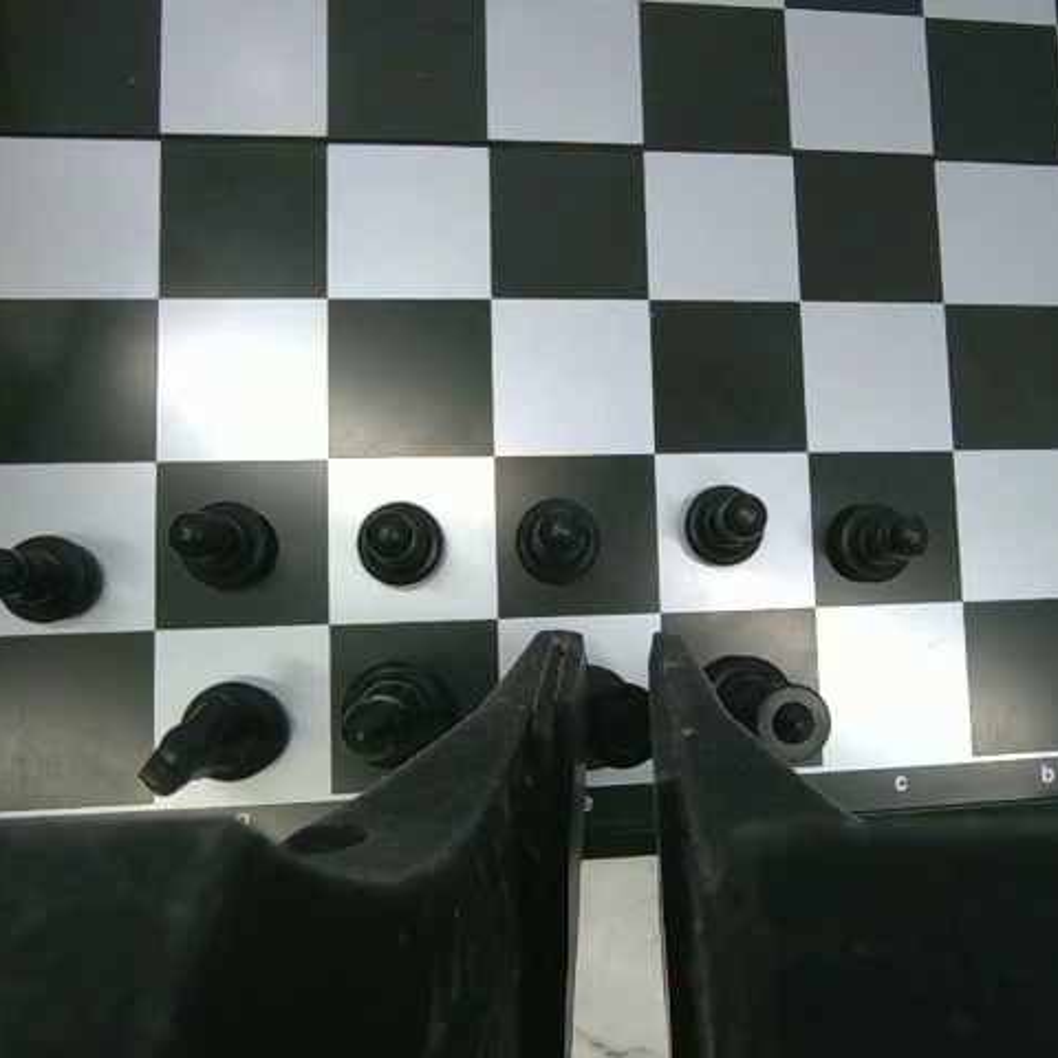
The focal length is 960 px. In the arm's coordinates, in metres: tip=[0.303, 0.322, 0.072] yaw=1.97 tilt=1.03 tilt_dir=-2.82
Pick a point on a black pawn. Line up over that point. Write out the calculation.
Black pawn: at (38, 574)
Going straight down, the gripper lands at: (601, 661)
Offset right in the picture: about -0.098 m
Offset up in the picture: about 0.014 m
Picture right, in the arm's axes = (cos(yaw), sin(yaw)) = (cos(1.97), sin(1.97)) = (-0.389, 0.921)
Picture up, in the arm's axes = (-sin(yaw), cos(yaw)) = (-0.921, -0.389)
Move = offset right * picture right + offset up * picture up = -0.098 * (-0.389, 0.921) + 0.014 * (-0.921, -0.389) = (0.025, -0.096) m
Goal = tip + move = (0.303, 0.322) + (0.025, -0.096) = (0.328, 0.226) m
Length of the move = sqrt(0.025^2 + (-0.096)^2) = 0.099 m
Lined up to begin with (within 0.02 m)? 0.099 >= 0.02, so no
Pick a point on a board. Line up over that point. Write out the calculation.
Board: at (472, 258)
Going straight down, the gripper lands at: (601, 661)
Offset right in the picture: about -0.026 m
Offset up in the picture: about 0.078 m
Picture right, in the arm's axes = (cos(yaw), sin(yaw)) = (cos(1.97), sin(1.97)) = (-0.389, 0.921)
Picture up, in the arm's axes = (-sin(yaw), cos(yaw)) = (-0.921, -0.389)
Move = offset right * picture right + offset up * picture up = -0.026 * (-0.389, 0.921) + 0.078 * (-0.921, -0.389) = (-0.062, -0.054) m
Goal = tip + move = (0.303, 0.322) + (-0.062, -0.054) = (0.241, 0.268) m
Length of the move = sqrt((-0.062)^2 + (-0.054)^2) = 0.082 m
Lined up to begin with (within 0.02 m)? 0.082 >= 0.02, so no
